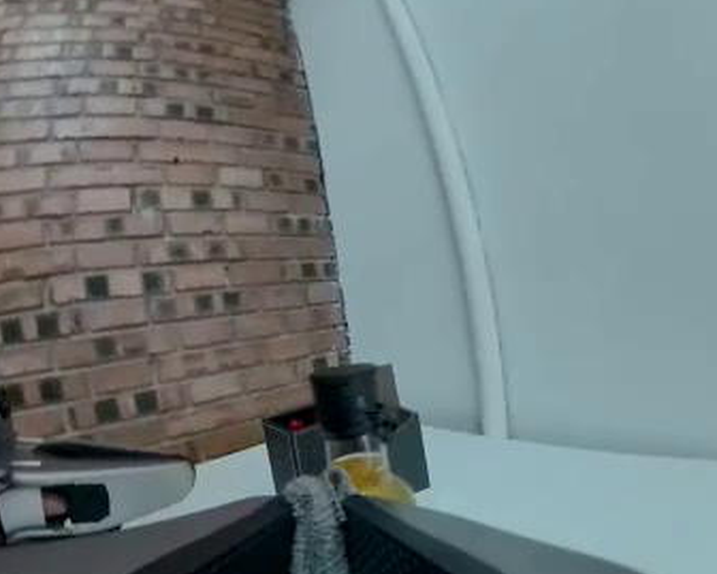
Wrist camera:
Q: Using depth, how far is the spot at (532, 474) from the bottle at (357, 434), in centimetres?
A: 34.7 cm
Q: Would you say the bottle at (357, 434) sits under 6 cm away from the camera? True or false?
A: false
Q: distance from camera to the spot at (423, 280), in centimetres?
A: 62.5 cm
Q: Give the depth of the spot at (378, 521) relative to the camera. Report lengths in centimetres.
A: 7.4 cm
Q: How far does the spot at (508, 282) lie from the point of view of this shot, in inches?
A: 19.4 in
